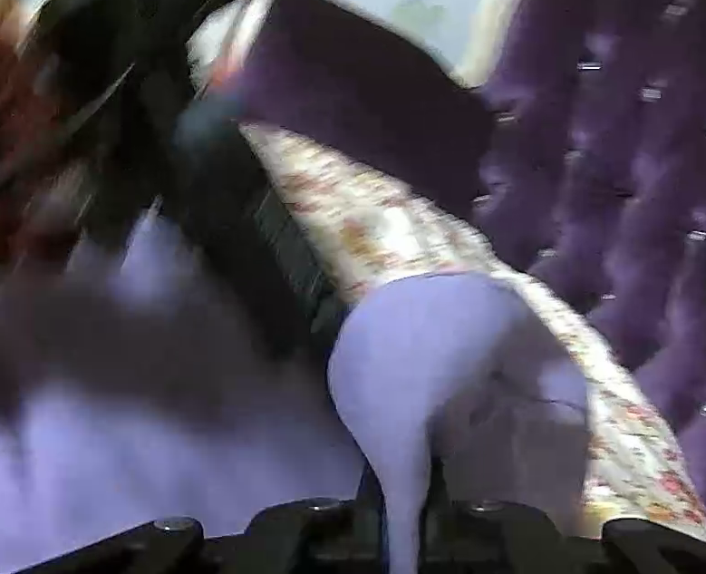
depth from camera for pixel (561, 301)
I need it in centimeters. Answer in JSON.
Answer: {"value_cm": 75.4}
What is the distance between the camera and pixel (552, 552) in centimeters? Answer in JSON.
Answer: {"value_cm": 7.8}
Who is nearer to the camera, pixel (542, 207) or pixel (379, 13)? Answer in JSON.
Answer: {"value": "pixel (542, 207)"}
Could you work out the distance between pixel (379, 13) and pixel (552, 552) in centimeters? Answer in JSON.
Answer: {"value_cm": 102.3}
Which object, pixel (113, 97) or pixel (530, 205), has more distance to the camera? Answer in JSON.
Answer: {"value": "pixel (530, 205)"}
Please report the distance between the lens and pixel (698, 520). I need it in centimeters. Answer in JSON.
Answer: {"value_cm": 44.9}
